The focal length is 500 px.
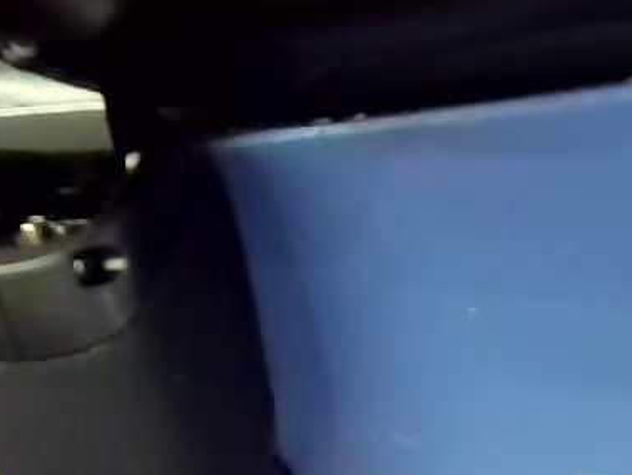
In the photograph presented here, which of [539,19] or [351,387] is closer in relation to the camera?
[539,19]

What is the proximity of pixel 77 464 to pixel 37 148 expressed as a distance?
0.037 meters

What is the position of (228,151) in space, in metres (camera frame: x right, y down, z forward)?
(-0.012, -0.012, 0.070)

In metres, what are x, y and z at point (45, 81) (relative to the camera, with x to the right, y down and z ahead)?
(-0.026, -0.015, 0.051)

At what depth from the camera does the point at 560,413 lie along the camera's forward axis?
0.236 ft

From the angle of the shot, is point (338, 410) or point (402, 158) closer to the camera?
point (402, 158)

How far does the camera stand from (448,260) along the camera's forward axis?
0.067m

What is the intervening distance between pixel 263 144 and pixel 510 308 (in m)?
0.040

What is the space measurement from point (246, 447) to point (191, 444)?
12mm

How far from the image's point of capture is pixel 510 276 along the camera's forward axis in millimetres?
66

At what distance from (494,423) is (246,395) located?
1.53 inches

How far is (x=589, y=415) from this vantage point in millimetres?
71

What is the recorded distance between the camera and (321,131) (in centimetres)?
6.5

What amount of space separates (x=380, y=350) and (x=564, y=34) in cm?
4.8

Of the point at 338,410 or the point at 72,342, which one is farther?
the point at 338,410

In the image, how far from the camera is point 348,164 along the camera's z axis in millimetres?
65

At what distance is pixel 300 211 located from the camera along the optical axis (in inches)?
2.76

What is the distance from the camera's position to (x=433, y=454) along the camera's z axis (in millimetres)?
84

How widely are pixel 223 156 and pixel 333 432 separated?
2.09 inches

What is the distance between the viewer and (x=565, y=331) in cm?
6.6

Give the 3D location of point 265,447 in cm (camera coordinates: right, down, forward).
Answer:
(-0.8, 3.3, 7.8)
